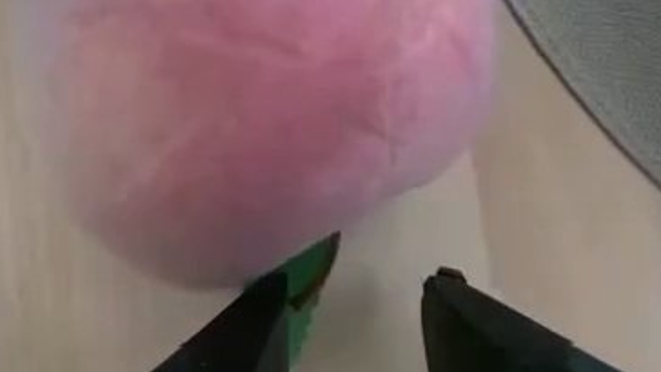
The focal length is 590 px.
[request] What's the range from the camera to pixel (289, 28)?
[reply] 8.1 cm.
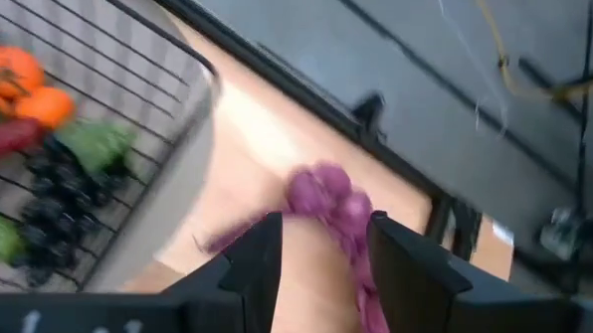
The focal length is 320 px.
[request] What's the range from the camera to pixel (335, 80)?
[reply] 139.2 cm.
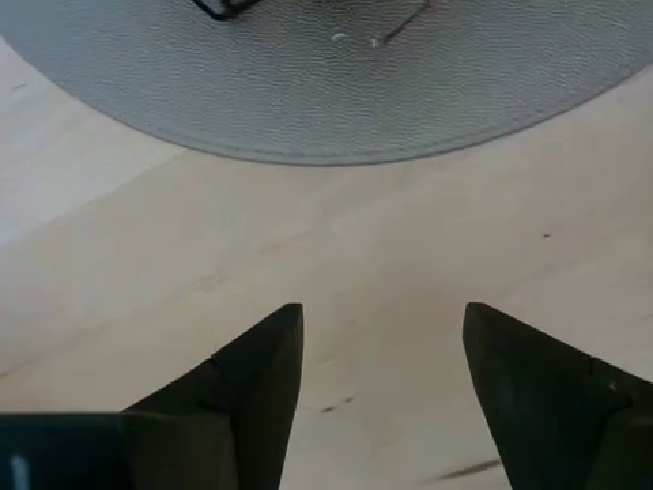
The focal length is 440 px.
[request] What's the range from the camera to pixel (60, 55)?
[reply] 16.5 cm.
